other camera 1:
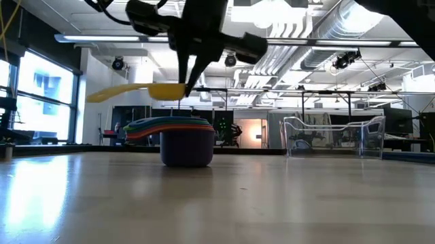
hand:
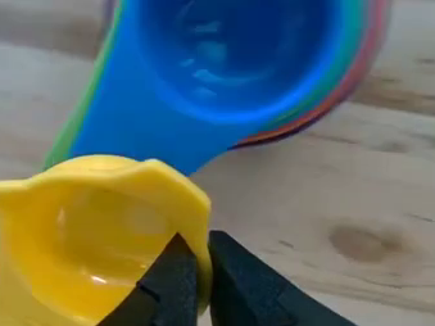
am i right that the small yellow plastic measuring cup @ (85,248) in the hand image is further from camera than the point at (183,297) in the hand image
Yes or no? yes
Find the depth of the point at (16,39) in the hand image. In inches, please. ~7.6 in
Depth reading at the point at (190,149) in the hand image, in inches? ~5.1 in
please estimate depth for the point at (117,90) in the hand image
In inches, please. ~4.9 in
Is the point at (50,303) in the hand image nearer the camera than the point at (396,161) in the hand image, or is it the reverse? the point at (50,303) in the hand image
